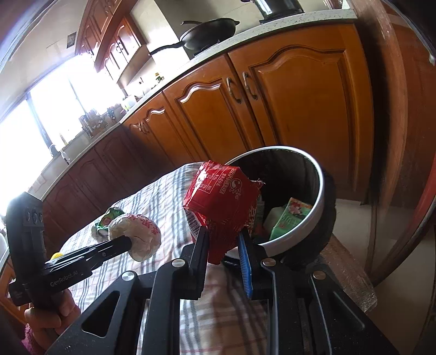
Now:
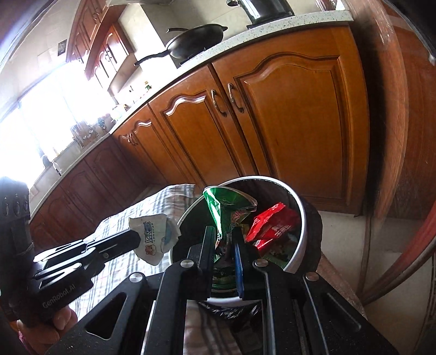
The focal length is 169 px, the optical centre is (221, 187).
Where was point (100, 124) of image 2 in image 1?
[109, 114]
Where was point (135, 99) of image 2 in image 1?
[146, 90]
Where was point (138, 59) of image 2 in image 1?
[150, 50]
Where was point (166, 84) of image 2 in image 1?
[181, 73]
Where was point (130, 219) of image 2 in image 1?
moved
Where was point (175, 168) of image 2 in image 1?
[186, 155]
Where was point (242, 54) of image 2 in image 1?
[256, 46]
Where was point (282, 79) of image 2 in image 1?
[293, 69]
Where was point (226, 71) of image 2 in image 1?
[241, 61]
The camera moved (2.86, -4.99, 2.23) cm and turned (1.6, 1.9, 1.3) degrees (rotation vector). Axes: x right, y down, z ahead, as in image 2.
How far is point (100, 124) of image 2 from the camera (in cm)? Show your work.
In image 1: (109, 114)
Lens distortion: too large to triangulate
Estimated depth ≈ 145.0 cm
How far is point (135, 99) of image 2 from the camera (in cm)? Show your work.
In image 1: (146, 90)
Lens distortion: too large to triangulate
Estimated depth ≈ 159.5 cm
